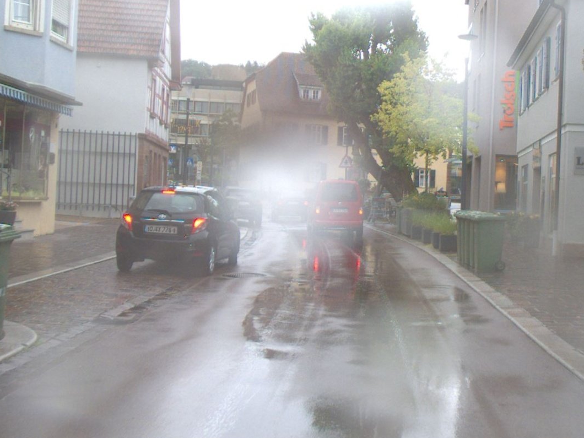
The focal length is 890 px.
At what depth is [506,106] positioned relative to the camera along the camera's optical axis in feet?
123

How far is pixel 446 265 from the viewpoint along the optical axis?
18.7m

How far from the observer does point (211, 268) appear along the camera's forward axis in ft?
52.0

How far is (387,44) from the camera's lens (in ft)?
140

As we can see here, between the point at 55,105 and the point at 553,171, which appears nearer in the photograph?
the point at 55,105

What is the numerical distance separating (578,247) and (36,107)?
13.2 metres

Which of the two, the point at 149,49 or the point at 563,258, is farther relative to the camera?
the point at 149,49

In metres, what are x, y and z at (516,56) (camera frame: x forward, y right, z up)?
(30.44, 7.85, 5.44)

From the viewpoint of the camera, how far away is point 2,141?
914 inches

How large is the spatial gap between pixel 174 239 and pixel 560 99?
1130cm

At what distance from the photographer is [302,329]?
9846 mm

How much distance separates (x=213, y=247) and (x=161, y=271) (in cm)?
99

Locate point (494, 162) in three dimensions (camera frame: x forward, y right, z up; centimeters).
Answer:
(3750, 868, 231)

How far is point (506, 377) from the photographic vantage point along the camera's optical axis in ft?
24.1

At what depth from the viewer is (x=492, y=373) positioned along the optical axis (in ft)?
24.3

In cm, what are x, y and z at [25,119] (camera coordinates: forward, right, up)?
(2337, -672, 241)

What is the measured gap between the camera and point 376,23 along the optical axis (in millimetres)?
39471

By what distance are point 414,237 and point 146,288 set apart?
16268mm

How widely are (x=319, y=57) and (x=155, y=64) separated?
7801mm

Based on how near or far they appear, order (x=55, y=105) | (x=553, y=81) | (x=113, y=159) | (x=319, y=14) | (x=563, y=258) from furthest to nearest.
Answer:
(x=319, y=14) → (x=113, y=159) → (x=553, y=81) → (x=55, y=105) → (x=563, y=258)

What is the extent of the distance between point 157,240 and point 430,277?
4.89m

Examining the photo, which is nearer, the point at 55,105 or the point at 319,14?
the point at 55,105

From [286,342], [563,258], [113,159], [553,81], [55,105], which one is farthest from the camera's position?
[113,159]
